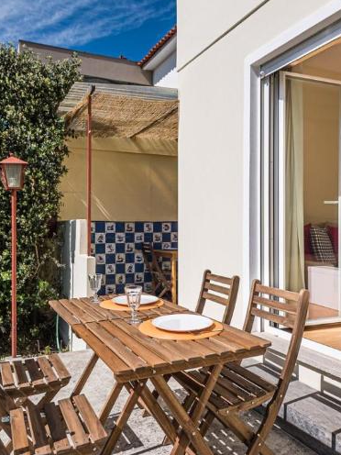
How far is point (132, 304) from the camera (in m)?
2.37
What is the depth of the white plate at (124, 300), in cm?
266.6
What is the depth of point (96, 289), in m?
2.96
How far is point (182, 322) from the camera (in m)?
2.12
